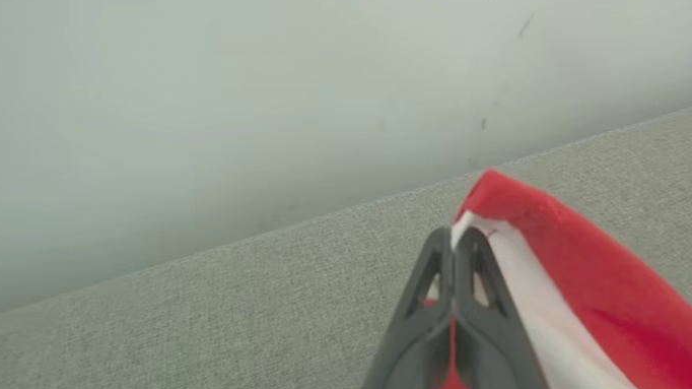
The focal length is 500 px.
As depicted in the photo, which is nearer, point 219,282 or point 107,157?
point 219,282

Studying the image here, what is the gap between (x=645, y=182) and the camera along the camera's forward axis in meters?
0.244

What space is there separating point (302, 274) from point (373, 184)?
178mm

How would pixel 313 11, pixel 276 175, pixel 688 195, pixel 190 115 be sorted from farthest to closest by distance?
pixel 276 175, pixel 190 115, pixel 313 11, pixel 688 195

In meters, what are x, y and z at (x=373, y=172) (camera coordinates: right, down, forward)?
(0.022, -0.018, 0.400)

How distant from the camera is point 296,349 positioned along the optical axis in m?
0.211

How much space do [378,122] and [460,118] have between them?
0.067 m

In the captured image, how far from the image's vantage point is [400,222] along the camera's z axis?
25.4 centimetres

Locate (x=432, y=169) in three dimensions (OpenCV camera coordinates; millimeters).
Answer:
(72, -21, 414)

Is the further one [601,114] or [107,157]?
[601,114]

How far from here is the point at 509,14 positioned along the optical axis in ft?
1.054

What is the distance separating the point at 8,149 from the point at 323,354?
230 mm

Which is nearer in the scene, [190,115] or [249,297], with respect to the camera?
[249,297]

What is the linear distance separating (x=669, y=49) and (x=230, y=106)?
0.352 metres

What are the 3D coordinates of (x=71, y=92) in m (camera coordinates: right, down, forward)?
(-0.148, -0.056, 0.301)

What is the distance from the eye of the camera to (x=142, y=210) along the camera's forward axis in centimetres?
37.4

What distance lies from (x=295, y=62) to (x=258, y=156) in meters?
0.077

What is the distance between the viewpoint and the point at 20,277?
1.291 feet

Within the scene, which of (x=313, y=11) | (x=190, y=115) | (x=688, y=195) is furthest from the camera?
(x=190, y=115)

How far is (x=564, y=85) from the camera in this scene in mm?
380

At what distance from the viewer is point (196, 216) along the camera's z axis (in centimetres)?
39.0

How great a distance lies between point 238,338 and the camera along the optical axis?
221 mm

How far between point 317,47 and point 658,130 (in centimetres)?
21.6
